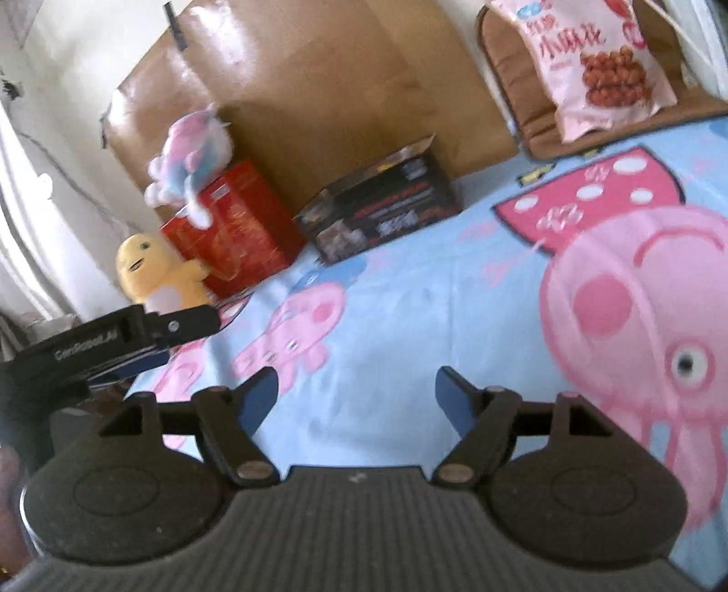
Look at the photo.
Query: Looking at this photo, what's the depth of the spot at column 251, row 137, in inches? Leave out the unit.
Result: 21.6
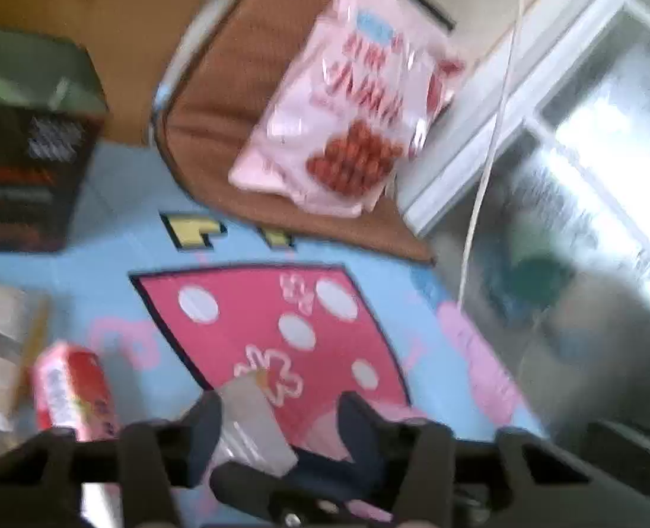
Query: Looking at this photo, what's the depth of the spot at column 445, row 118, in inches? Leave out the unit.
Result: 24.0
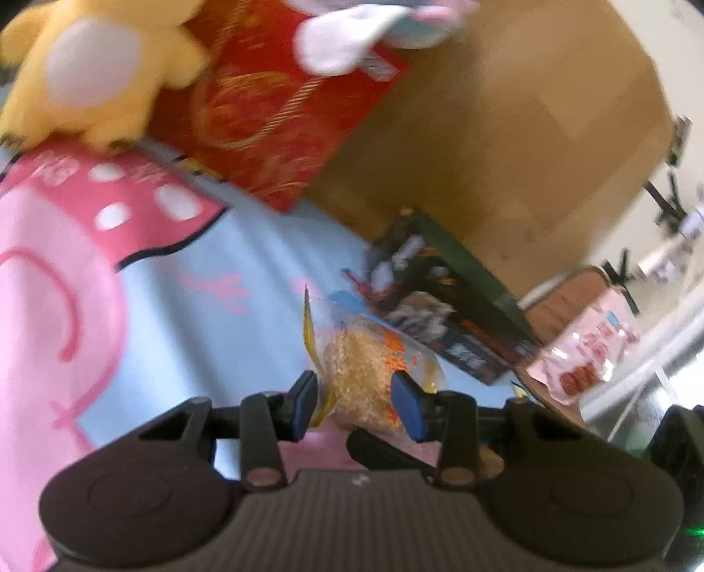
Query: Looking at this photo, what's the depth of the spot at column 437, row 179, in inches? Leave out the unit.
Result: 15.4
